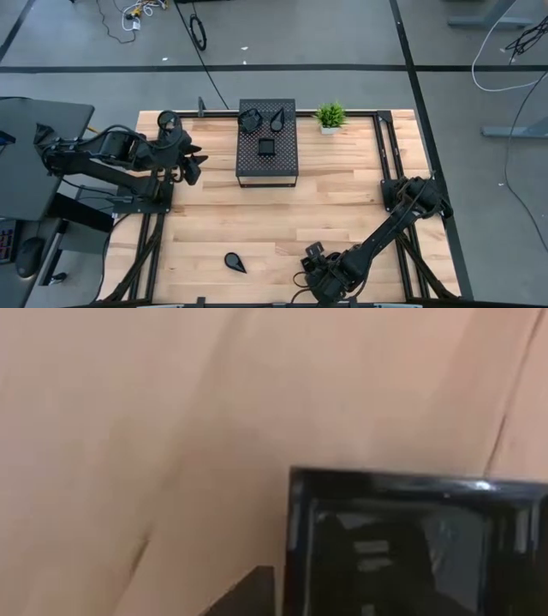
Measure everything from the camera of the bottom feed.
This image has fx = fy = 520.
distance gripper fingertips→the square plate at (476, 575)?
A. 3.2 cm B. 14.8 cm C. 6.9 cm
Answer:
A
